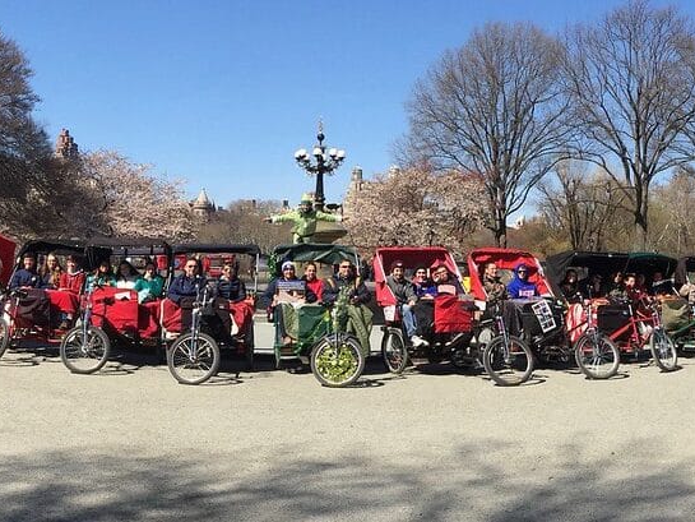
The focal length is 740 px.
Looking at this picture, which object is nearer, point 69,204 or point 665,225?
point 69,204

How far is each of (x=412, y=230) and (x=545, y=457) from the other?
43.5 metres

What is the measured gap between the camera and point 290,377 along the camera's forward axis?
979 cm

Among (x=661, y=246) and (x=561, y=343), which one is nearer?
(x=561, y=343)

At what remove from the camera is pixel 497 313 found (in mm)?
9788

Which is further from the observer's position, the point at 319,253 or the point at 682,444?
the point at 319,253

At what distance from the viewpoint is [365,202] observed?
51.7m

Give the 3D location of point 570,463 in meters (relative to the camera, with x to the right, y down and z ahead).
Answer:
(1.78, 1.61, 5.89)

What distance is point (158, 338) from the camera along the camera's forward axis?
32.1ft

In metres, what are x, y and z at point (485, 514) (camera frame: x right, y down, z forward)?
(0.87, 1.61, 4.68)

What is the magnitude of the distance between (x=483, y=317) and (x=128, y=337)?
480cm

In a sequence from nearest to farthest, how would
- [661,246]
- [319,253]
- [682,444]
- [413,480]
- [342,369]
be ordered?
[413,480], [682,444], [342,369], [319,253], [661,246]

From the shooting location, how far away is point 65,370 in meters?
9.67

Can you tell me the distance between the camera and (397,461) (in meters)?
5.89

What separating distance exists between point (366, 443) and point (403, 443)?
1.07 ft

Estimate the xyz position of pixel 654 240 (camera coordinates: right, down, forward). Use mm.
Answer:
(22537, -1497, 54441)

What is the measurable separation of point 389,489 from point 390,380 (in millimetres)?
4539

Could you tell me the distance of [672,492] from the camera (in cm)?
520

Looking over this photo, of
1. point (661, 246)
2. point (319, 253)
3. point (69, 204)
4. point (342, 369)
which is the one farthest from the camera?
point (661, 246)

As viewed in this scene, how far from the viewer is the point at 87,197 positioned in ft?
142

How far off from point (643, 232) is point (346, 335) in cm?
3152

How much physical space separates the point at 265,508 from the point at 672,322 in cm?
937

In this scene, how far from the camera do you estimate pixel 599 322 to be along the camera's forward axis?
10959 mm
